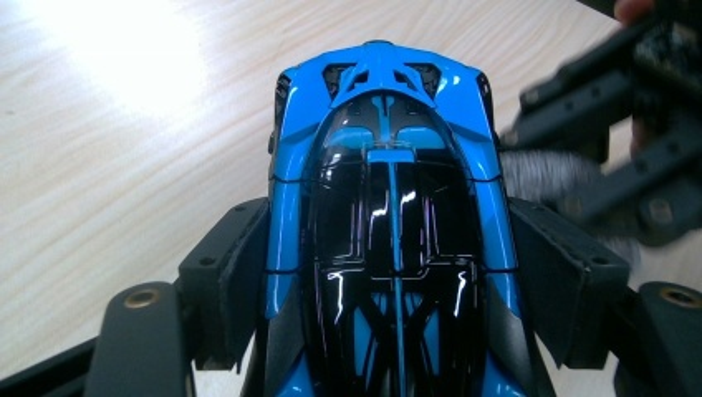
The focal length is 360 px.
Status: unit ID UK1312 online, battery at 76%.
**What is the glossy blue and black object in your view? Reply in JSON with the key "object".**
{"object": "toy car"}

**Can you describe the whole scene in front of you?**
A shiny blue and black toy car is between the dark jaws of my gripper, above a pale surface with a wood-grain pattern. On the right, another dark mechanical part and something grey and fuzzy are partly in view. A bright glare shows on the surface at the upper left.

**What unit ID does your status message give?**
The unit ID is UK1312.

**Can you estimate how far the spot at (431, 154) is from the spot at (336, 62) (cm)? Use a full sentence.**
The 3D distance between the spot at (336, 62) and the spot at (431, 154) comes to 4.1 cm.

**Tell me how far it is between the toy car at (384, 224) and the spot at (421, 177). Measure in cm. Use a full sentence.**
The segment joining the toy car at (384, 224) and the spot at (421, 177) has a length of 1.4 cm.

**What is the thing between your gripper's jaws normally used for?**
Playing with or displaying

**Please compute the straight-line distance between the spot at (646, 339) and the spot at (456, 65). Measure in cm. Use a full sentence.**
The spot at (646, 339) and the spot at (456, 65) sit about 8.0 cm from each other.

